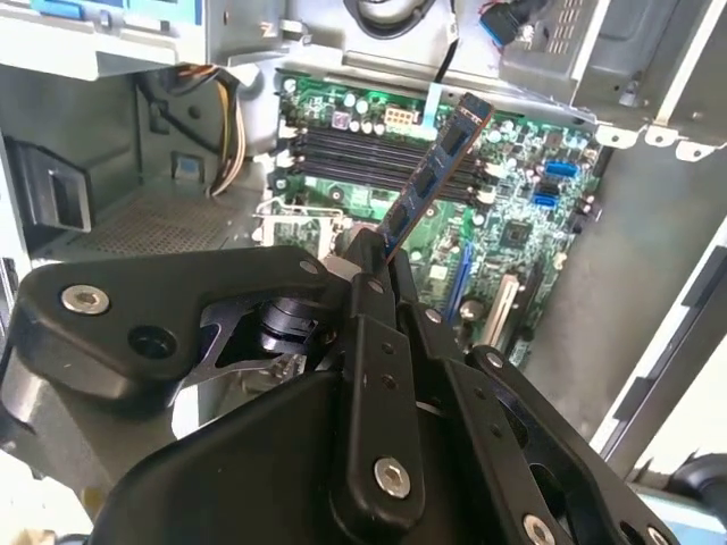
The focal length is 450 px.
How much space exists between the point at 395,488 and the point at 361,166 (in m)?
0.293

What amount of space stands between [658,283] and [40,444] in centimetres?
29.8

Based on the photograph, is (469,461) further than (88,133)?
No

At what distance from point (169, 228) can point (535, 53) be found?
0.237m

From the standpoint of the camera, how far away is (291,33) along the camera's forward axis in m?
0.301

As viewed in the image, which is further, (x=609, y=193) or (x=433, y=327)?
(x=609, y=193)

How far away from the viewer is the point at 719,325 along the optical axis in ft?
0.684

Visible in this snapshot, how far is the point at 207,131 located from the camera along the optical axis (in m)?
0.342

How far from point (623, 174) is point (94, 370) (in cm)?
34.4

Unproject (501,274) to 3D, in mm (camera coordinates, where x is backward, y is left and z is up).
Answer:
(-378, -117, -2)

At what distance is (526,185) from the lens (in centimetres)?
34.2

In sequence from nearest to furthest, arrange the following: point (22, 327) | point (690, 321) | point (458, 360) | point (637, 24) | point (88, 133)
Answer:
point (22, 327)
point (458, 360)
point (690, 321)
point (88, 133)
point (637, 24)

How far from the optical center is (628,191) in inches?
11.94

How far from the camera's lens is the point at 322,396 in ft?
0.265

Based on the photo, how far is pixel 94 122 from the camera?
0.276 m

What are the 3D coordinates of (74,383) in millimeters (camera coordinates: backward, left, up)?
(-64, 42, -16)

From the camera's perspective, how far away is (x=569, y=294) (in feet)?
1.182

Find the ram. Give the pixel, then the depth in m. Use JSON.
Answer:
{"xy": [437, 169], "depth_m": 0.139}
